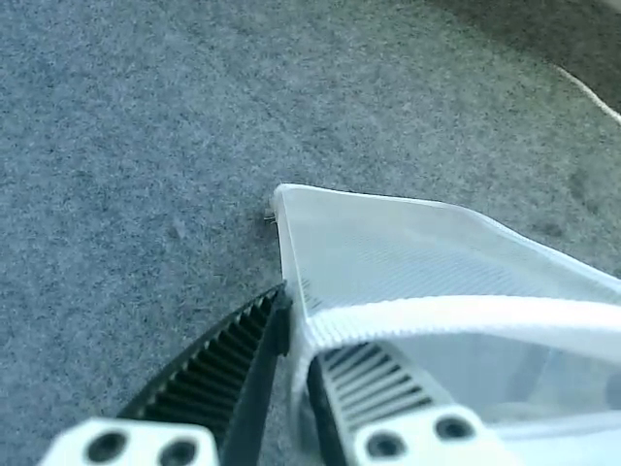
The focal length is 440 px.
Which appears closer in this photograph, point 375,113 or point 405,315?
point 405,315

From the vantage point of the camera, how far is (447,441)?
0.076 m

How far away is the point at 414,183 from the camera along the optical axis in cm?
31.9

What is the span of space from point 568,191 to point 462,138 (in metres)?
0.085

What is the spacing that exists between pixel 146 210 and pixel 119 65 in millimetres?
126

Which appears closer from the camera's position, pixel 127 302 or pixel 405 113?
pixel 127 302

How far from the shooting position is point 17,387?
25.5cm

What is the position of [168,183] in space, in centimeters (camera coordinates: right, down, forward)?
(-9.9, -3.3, 30.8)

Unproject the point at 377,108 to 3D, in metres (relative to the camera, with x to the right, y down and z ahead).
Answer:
(0.053, -0.096, 0.341)

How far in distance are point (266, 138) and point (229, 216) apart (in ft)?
0.221

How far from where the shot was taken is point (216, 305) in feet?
0.915

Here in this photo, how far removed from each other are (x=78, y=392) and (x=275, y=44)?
0.286m

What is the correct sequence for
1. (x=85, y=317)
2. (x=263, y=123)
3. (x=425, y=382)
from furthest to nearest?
1. (x=263, y=123)
2. (x=85, y=317)
3. (x=425, y=382)

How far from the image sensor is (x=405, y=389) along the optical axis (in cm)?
8.8

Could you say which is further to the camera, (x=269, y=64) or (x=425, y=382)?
(x=269, y=64)

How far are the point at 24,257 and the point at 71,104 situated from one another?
0.119 meters

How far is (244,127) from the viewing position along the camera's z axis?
0.328m

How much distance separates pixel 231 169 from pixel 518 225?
0.208 meters

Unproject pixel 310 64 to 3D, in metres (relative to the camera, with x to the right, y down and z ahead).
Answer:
(0.001, -0.134, 0.352)

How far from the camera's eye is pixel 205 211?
0.302 metres

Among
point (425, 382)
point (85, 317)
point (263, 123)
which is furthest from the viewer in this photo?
point (263, 123)

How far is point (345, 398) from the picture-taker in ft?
0.286

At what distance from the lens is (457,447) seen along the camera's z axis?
7.3cm
